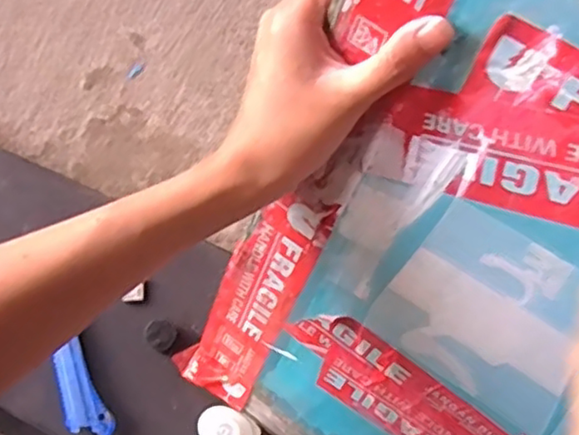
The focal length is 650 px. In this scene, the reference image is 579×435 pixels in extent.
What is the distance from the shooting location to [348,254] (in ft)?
1.135

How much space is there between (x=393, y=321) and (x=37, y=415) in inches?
12.17

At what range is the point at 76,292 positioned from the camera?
0.284m

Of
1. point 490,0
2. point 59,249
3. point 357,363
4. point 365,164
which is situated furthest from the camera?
point 357,363

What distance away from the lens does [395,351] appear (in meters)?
0.371

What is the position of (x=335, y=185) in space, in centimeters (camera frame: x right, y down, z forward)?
(2.3, -1.6, 32.7)

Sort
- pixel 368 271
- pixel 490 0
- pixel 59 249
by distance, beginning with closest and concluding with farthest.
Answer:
pixel 490 0
pixel 59 249
pixel 368 271

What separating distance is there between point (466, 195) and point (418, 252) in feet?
0.149

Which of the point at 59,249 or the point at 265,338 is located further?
the point at 265,338

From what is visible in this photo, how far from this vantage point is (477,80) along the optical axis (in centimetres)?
26.3

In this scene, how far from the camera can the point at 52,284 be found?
0.903 ft

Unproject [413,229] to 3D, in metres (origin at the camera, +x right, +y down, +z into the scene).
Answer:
(0.060, 0.006, 0.316)

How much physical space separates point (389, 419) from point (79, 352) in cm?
25.1

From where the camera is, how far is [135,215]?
0.281 m

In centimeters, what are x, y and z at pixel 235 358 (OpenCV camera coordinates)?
(-3.9, 10.1, 45.6)

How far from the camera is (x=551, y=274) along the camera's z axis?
0.292 metres

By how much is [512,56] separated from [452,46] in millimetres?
23

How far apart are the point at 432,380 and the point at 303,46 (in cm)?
20.4

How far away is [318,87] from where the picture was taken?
27.8 centimetres

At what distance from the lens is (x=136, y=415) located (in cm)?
49.6

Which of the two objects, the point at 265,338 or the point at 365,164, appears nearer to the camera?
the point at 365,164

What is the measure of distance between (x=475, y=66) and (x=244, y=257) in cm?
18.5
